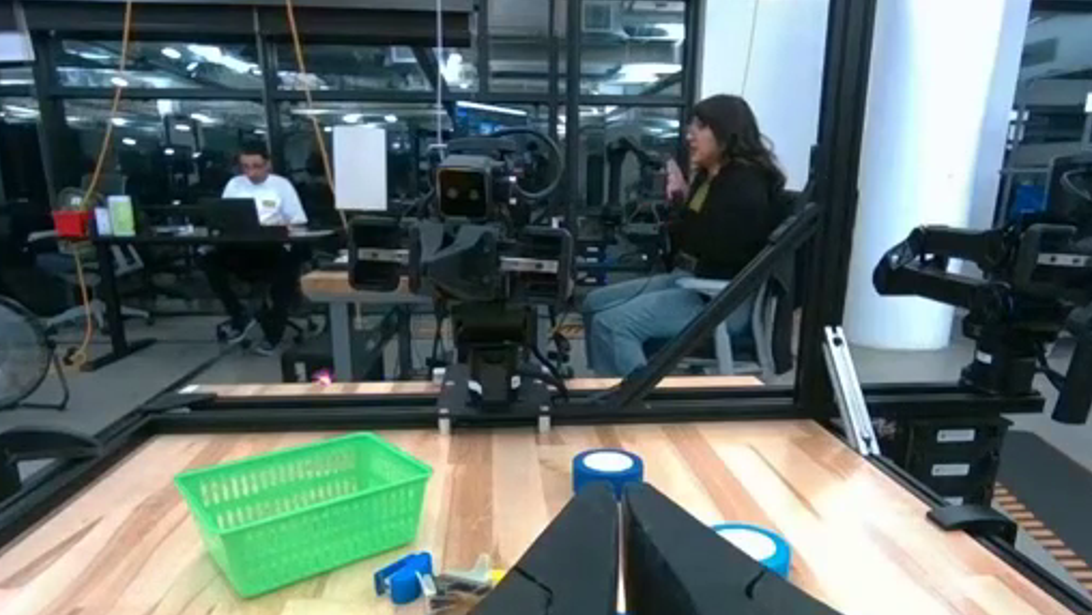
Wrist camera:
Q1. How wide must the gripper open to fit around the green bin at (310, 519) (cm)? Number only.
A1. 14.3

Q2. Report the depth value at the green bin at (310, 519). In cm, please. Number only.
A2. 44.8

